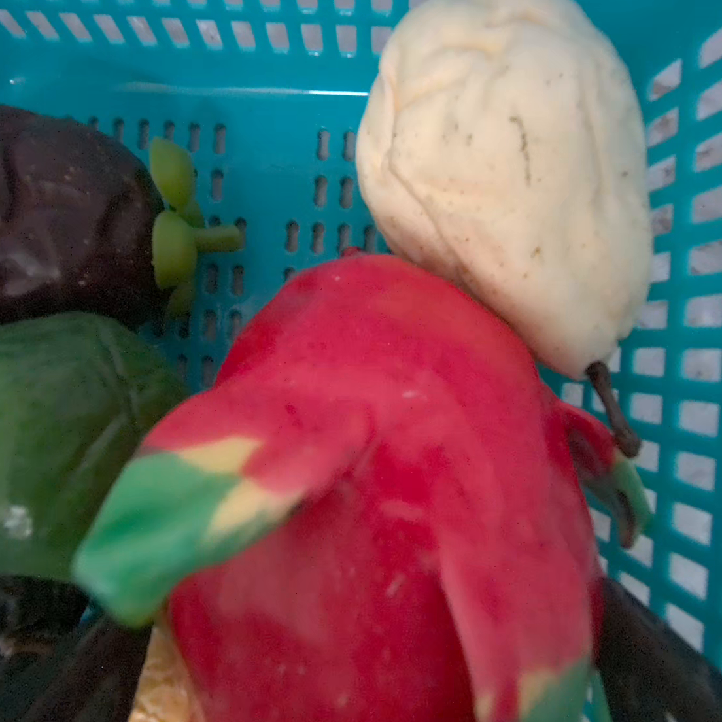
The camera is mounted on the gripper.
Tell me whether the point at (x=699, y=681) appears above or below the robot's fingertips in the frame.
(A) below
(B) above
A
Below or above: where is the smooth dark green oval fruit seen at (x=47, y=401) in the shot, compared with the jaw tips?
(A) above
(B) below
A
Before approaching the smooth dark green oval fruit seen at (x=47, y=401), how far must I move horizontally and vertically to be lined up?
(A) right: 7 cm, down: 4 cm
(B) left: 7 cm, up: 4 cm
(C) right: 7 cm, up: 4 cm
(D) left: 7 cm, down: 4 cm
B
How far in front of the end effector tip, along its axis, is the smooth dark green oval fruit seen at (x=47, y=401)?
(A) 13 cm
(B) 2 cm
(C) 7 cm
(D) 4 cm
B
